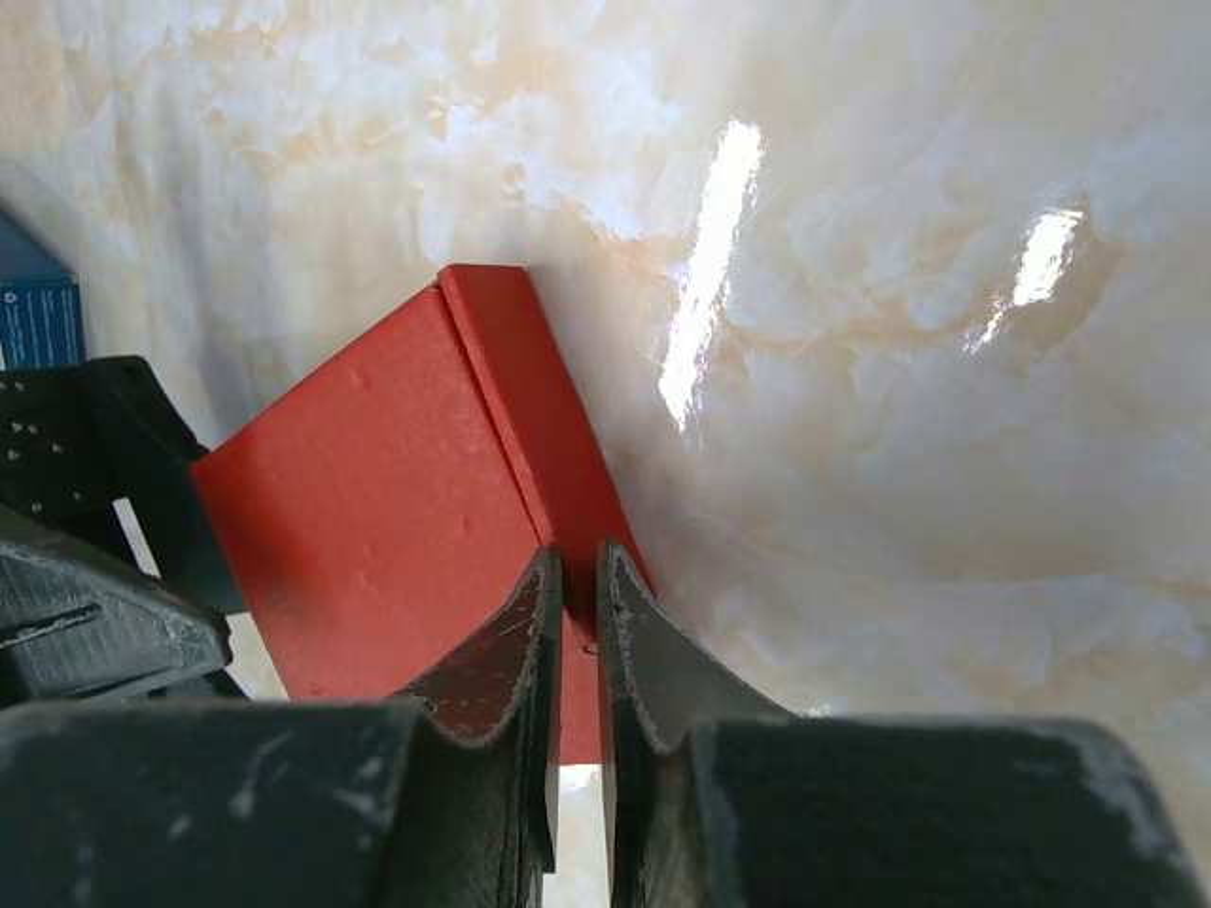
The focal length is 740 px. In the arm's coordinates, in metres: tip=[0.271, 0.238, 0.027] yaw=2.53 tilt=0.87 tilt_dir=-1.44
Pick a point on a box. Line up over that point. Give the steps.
Box: at (40, 292)
Going straight down, the gripper lands at: (642, 533)
Error right in the image ≈ -0.334 m
Error up in the image ≈ 0.039 m
Image right, in the arm's axes = (cos(yaw), sin(yaw)) = (cos(2.53), sin(2.53)) = (-0.819, 0.574)
Image up, in the arm's axes = (-sin(yaw), cos(yaw)) = (-0.574, -0.819)
Move = error right * image right + error up * image up = -0.334 * (-0.819, 0.574) + 0.039 * (-0.574, -0.819) = (0.251, -0.224) m
Target = tip + move = (0.271, 0.238) + (0.251, -0.224) = (0.522, 0.014) m
Distance to move = sqrt(0.251^2 + (-0.224)^2) = 0.336 m
Lined up before moving (within 0.02 m)? 0.336 >= 0.02, so no
